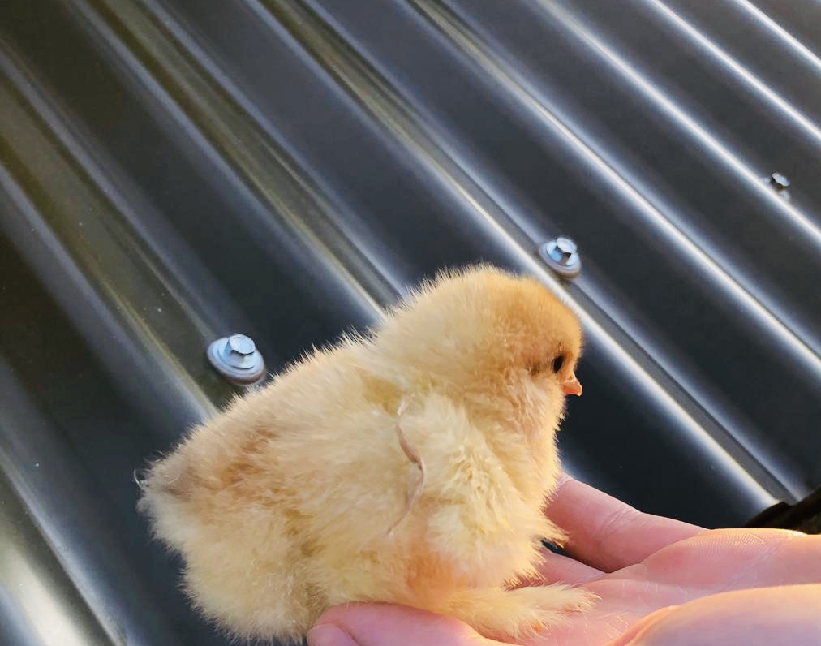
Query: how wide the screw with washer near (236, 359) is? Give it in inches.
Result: 0.6 inches
